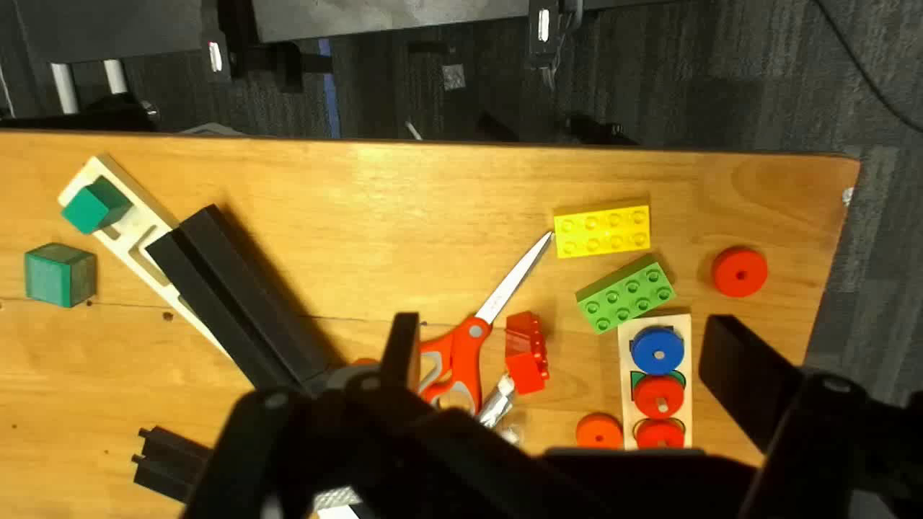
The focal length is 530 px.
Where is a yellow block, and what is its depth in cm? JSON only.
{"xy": [603, 231], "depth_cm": 36.9}
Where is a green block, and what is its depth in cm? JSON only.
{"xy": [626, 295], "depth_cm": 38.5}
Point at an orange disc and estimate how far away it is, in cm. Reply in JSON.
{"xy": [598, 430], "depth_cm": 44.0}
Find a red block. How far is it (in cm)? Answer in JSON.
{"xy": [525, 353], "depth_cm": 36.6}
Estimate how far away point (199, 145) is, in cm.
40.4
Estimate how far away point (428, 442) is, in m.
0.089
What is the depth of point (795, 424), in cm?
9.4
